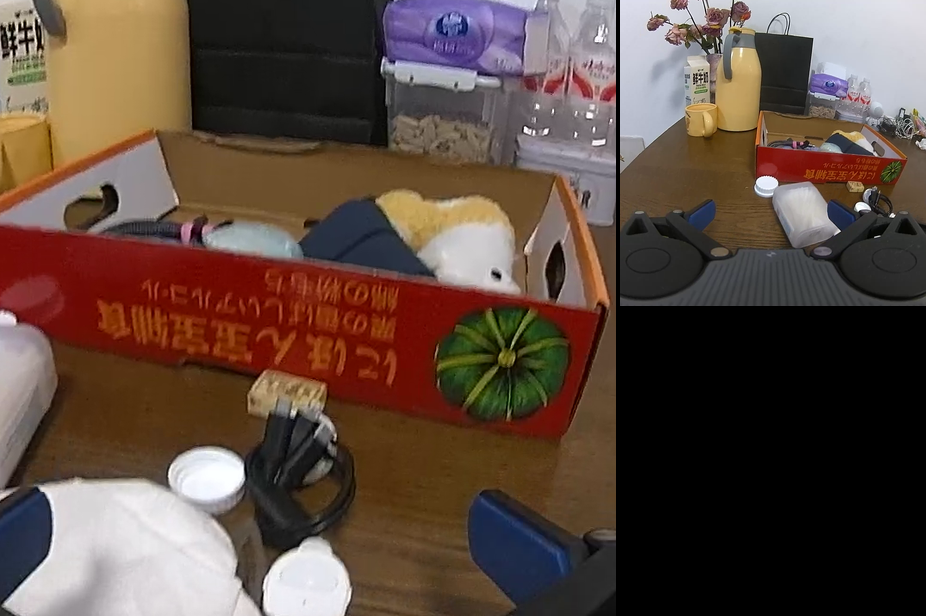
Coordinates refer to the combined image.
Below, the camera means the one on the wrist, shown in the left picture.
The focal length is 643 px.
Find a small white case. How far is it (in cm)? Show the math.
Position in the image: (305, 591)
Opposite edges: (264, 578), (353, 588)
Size in pixels = √((353 − 264)² + (588 − 578)²) = 90 px
True size ≈ 2.9 cm
Depth = focal length × true size ÷ size in pixels = 643 × 2.9 ÷ 90 = 20.7 cm
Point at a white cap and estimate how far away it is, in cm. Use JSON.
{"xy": [207, 479], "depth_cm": 24.4}
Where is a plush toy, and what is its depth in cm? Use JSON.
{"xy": [459, 229], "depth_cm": 35.5}
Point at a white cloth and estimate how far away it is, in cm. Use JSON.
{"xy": [133, 567], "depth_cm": 19.2}
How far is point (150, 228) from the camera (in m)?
0.426
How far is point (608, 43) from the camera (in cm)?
54.9
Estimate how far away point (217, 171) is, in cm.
51.0
